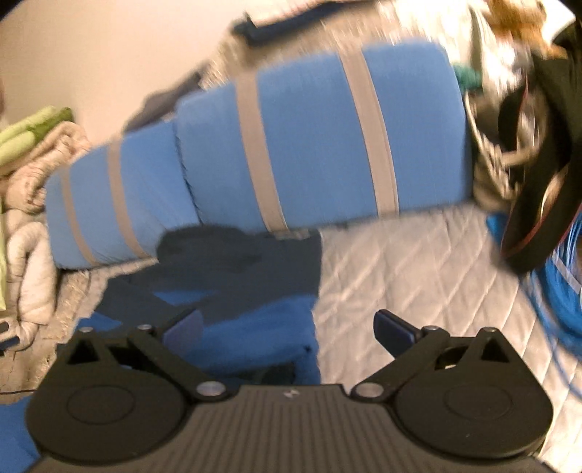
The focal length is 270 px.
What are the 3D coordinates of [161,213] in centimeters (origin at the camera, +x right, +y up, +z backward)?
(-28.5, 7.3, -55.8)

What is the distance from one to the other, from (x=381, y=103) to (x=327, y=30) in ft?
0.737

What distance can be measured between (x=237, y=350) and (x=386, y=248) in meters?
0.268

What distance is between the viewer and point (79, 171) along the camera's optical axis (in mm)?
545

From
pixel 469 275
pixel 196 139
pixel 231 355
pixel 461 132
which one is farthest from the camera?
pixel 196 139

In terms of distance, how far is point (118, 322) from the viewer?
0.417 metres

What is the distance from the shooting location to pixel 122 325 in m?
0.405

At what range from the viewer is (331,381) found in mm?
286

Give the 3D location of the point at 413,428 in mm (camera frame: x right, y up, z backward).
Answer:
(25, -36, -41)

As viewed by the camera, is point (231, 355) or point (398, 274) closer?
point (231, 355)

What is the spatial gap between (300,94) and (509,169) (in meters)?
0.384

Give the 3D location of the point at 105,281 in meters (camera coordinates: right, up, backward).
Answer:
(-0.503, -0.095, -0.618)

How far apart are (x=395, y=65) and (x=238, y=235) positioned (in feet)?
1.395

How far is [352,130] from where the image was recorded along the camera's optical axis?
422mm

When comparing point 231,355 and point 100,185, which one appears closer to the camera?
point 231,355

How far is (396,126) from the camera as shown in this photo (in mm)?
401

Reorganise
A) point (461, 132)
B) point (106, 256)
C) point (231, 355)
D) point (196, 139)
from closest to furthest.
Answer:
point (231, 355), point (461, 132), point (196, 139), point (106, 256)

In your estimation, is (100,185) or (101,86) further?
(101,86)

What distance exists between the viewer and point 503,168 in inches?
13.08

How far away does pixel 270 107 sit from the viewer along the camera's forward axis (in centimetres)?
44.2

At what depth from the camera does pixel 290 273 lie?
398 mm

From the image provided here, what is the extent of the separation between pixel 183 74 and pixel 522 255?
944mm

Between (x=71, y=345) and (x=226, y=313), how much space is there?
1.003 ft
